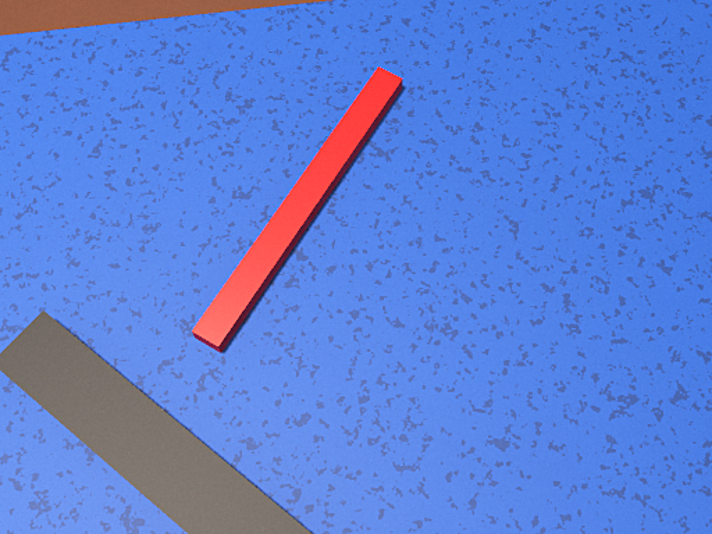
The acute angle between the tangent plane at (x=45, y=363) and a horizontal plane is 0°.
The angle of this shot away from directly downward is 24°.
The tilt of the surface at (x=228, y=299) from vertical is 90°.
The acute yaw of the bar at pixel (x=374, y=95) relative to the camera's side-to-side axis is 59°.
